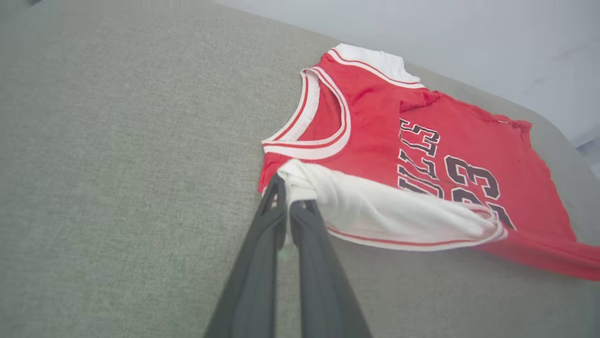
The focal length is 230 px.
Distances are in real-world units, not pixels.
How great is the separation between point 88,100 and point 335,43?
0.37m

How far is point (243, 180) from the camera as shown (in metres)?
0.21

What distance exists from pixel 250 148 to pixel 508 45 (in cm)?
76.1

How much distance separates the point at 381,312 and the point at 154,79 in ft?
1.06

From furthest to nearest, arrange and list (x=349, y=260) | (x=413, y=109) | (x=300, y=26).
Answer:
(x=300, y=26) → (x=413, y=109) → (x=349, y=260)

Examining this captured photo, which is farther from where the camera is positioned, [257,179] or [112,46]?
[112,46]

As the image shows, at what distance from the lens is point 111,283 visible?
0.499 feet

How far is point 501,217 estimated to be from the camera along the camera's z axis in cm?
27.1

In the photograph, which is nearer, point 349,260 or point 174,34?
point 349,260

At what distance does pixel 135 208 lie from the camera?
17.8 centimetres

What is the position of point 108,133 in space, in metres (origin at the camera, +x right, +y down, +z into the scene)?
(-0.172, -0.025, 0.202)

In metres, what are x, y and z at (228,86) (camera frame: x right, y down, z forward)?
(-0.083, -0.088, 0.270)

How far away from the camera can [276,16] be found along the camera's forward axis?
566mm

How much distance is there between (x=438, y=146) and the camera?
12.21 inches

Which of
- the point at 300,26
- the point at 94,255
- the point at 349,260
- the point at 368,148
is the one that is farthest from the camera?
the point at 300,26

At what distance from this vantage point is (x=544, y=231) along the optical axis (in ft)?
0.93

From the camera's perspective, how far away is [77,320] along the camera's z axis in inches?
5.39

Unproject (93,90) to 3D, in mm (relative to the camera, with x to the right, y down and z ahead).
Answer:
(-206, -71, 223)

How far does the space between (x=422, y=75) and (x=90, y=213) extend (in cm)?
51.5

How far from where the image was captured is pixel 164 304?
156mm

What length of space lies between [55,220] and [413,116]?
1.317ft

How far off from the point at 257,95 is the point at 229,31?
0.14 metres

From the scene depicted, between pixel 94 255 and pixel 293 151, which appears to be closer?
pixel 94 255
